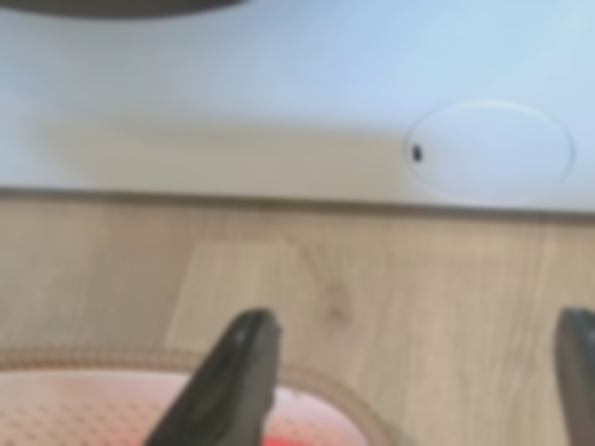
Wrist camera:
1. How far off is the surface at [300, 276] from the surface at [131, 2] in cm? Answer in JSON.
{"estimate_cm": 26.1}
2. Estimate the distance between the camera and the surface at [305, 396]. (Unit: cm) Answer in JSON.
{"estimate_cm": 33.8}
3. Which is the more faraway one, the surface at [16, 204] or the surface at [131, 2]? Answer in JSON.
{"estimate": "surface at [16, 204]"}
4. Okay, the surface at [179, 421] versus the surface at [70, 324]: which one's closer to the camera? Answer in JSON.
{"estimate": "surface at [179, 421]"}
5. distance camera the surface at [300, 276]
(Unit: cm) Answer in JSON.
{"estimate_cm": 54.3}
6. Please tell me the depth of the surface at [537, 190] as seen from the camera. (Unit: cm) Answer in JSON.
{"estimate_cm": 47.7}
